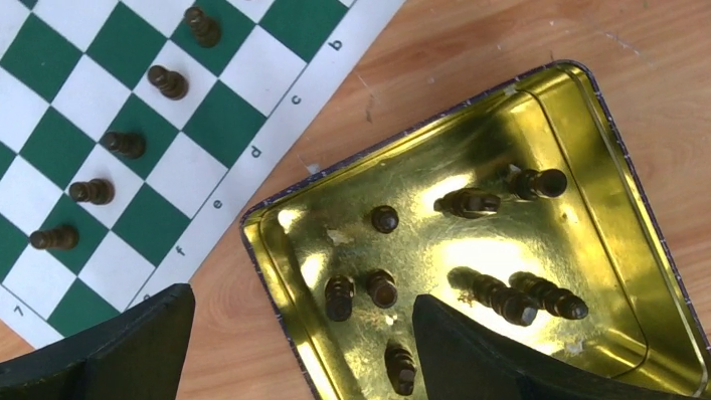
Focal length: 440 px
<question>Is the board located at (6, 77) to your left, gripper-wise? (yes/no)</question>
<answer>Yes.</answer>
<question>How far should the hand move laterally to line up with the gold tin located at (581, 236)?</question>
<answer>152 mm right.</answer>
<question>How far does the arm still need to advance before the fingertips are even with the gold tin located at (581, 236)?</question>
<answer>77 mm.</answer>
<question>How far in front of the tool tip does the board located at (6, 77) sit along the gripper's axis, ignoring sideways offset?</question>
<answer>158 mm.</answer>
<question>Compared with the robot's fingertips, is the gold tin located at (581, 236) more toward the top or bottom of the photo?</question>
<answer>Top.</answer>
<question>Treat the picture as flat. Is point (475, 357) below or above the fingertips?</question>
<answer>Below.</answer>
